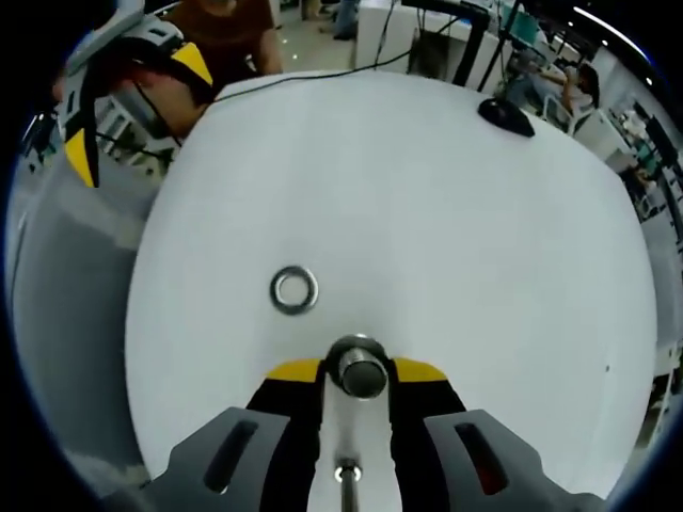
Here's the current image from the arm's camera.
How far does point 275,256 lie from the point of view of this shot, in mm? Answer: roughly 167 mm
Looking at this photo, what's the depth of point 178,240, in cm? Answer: roughly 17.1 cm
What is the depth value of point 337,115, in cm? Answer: roughly 22.6 cm
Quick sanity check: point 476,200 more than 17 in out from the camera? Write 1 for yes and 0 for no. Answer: 0
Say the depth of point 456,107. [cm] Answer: roughly 24.8 cm
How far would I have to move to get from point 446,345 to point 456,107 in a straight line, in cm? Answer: roughly 31.6 cm
